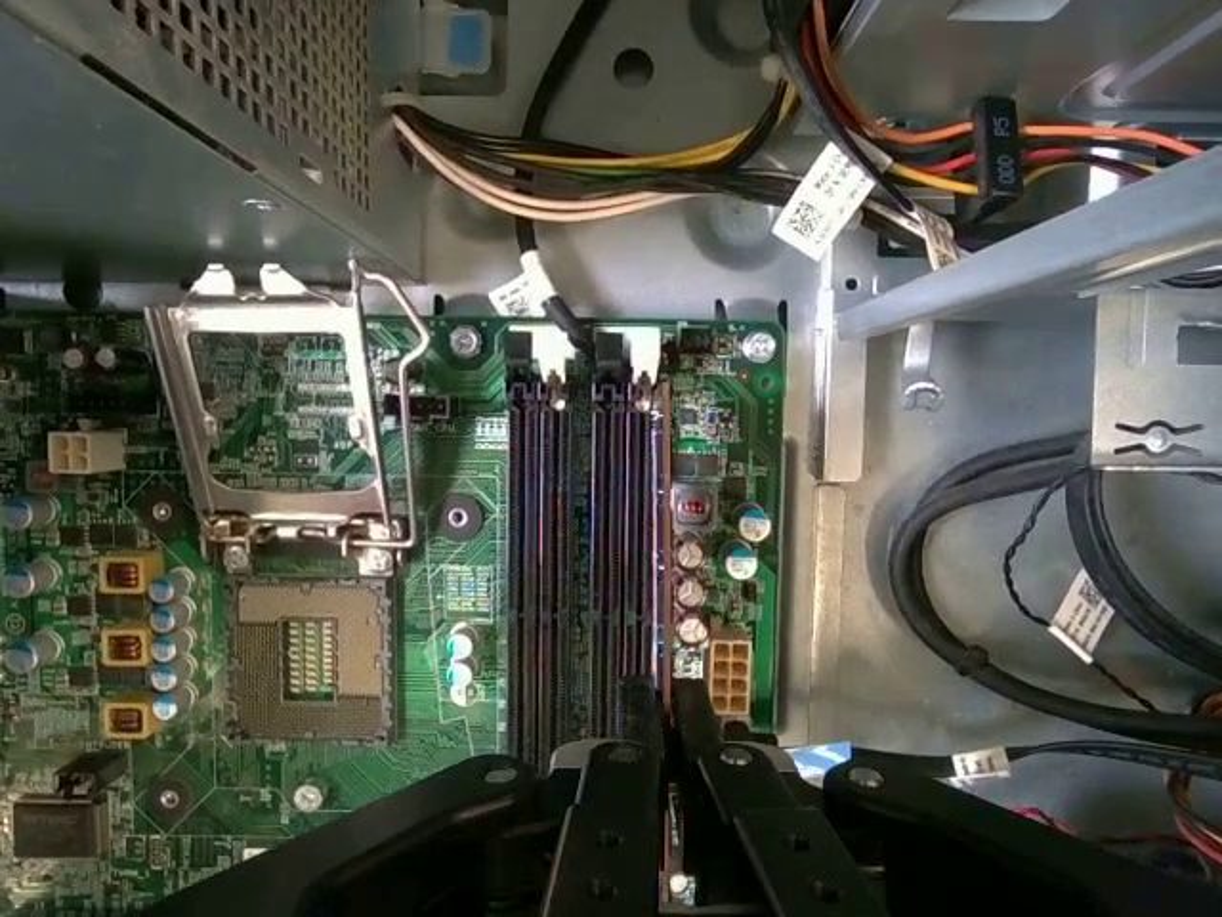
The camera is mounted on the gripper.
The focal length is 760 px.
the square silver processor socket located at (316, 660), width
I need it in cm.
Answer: 4.0
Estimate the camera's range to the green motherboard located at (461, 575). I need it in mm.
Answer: 189
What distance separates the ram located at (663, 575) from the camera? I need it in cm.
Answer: 18.1
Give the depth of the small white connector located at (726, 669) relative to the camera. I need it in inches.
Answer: 7.1
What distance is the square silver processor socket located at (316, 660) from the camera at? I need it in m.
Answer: 0.190
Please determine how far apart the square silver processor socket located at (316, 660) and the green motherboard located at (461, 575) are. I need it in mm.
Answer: 43
